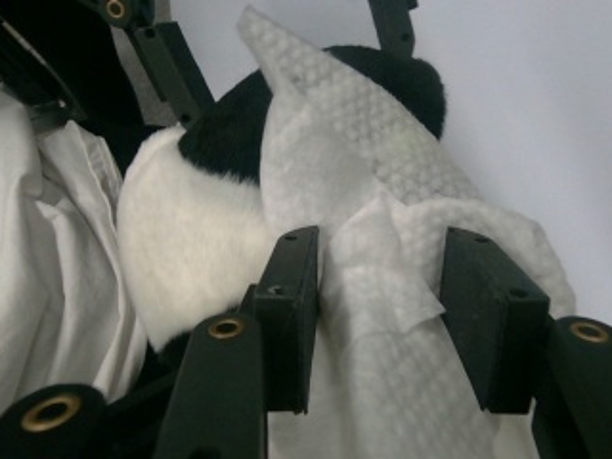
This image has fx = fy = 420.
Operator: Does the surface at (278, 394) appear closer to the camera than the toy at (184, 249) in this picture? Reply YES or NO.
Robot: YES.
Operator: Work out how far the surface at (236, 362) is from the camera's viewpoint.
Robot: ~6.1 centimeters.
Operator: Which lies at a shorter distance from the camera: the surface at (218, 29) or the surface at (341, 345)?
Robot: The surface at (341, 345).
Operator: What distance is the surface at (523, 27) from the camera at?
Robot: ~30.0 centimeters.
